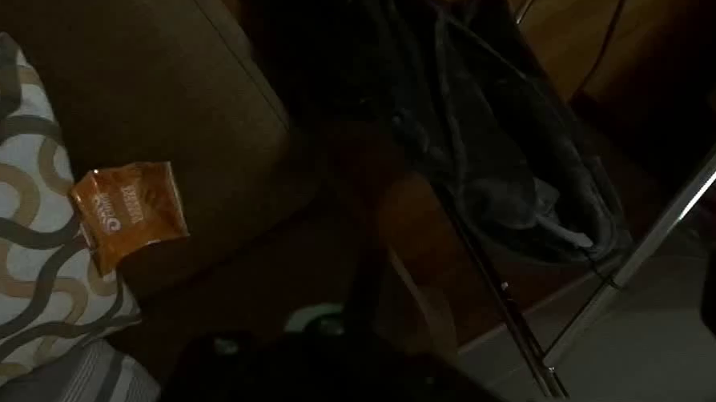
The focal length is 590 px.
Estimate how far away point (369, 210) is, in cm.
149.1
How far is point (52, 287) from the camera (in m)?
0.731
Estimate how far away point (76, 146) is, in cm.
77.1
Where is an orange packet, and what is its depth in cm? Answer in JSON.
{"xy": [126, 197], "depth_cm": 80.5}
